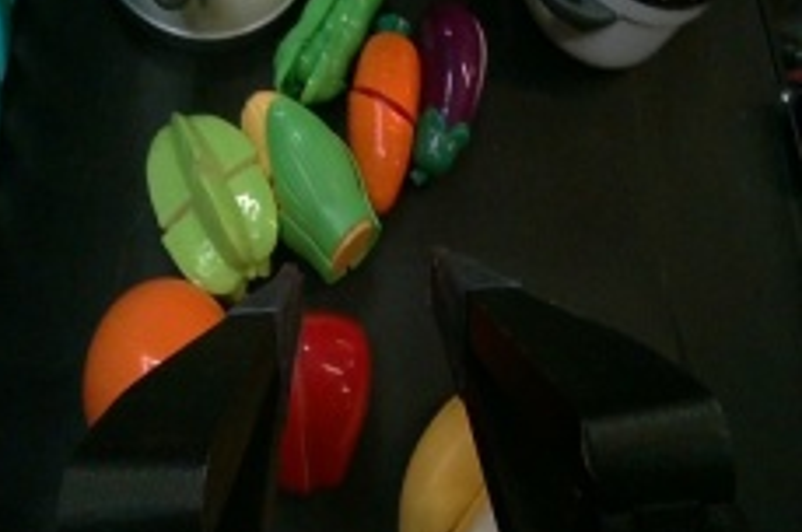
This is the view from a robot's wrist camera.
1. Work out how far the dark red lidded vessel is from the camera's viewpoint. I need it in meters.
I can't find the dark red lidded vessel in this picture.
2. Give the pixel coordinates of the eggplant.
(450, 75)
